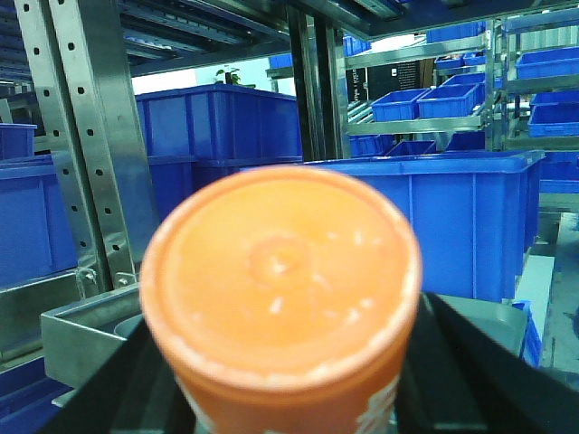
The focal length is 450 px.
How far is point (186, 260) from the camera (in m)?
0.083
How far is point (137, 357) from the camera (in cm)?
8.8
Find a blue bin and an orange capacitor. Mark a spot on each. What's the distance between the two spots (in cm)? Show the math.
Blue bin: pixel (451, 218), depth ≈ 49.3 cm
Orange capacitor: pixel (280, 271), depth ≈ 8.1 cm
Offset in the image plane ≈ 18.0 cm
Depth offset = 49.3 - 8.1 = 41.2 cm
Total distance = √(offset in the image plane² + depth offset²) = √(18.0² + 41.2²) = 45.0 cm
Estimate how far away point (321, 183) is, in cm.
9.2
